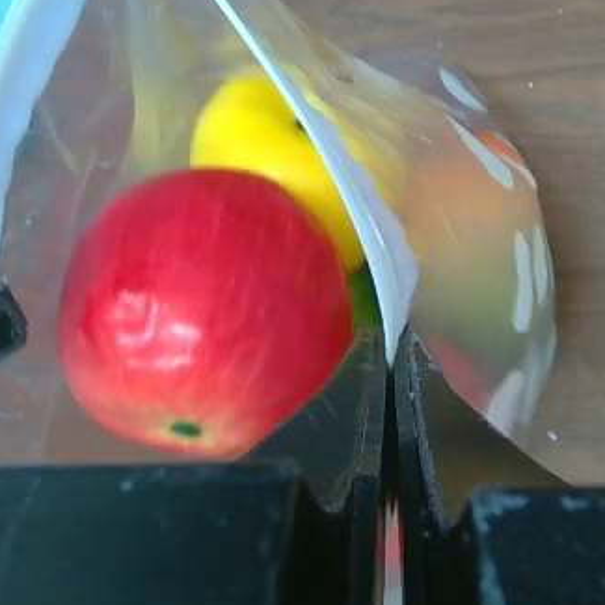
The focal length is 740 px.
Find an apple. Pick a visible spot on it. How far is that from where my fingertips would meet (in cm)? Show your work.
Where the fingertips would meet: at (391, 343), depth: about 14.9 cm
Apple: at (203, 319), depth: about 18.3 cm
Ahead = object depth - fingertip depth = 18.3 - 14.9 = 3.4 cm
Right of the fingertips: about -4.7 cm
Down from the fingertips: about -0.2 cm
Distance = sqrt(ahead^2 + right^2 + down^2) = sqrt(3.4^2 + (-4.7)^2 + (-0.2)^2) = 5.8 cm
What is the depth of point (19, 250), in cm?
18.3
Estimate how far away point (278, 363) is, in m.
0.19
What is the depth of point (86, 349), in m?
0.18
